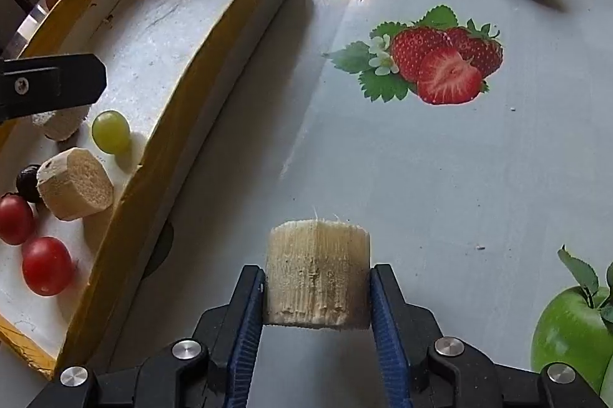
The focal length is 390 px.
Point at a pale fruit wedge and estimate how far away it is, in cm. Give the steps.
Location: (316, 261)
Edge pixels: (316, 327), (319, 220)
Apparent size = sqrt((319 - 316)^2 + (327 - 220)^2) = 107 px
Real size ≈ 3.1 cm
Depth = focal length * real size / apparent size = 390 * 3.1 / 107 = 11.3 cm
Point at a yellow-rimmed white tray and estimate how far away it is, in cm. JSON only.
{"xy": [173, 11], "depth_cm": 26.0}
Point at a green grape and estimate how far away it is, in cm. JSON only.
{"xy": [111, 132], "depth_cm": 19.5}
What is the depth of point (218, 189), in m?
0.182
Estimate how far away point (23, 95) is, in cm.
8.9
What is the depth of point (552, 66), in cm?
16.8
